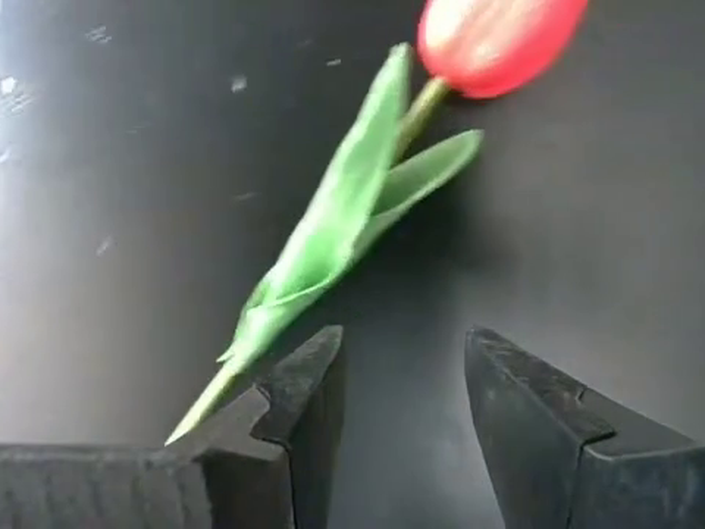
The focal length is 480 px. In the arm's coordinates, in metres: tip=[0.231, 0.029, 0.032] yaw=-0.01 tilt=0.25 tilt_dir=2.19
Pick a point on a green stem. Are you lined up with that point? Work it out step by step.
Green stem: at (434, 90)
Spot straight below the gripper: (419, 308)
Gap right in the image ≈ 0.003 m
Gap up in the image ≈ 0.064 m
Image right, in the arm's axes = (cos(yaw), sin(yaw)) = (cos(-0.01), sin(-0.01)) = (1.000, -0.010)
Image up, in the arm's axes = (-sin(yaw), cos(yaw)) = (0.010, 1.000)
Move = gap right × image right + gap up × image up = 0.003 × (1.000, -0.010) + 0.064 × (0.010, 1.000) = (0.004, 0.064) m
New position = tip + move = (0.231, 0.029) + (0.004, 0.064) = (0.235, 0.093) m
Length of the move = √(0.004² + 0.064²) = 0.064 m
Lined up (within 0.02 m)? 0.064 ≥ 0.02, so no
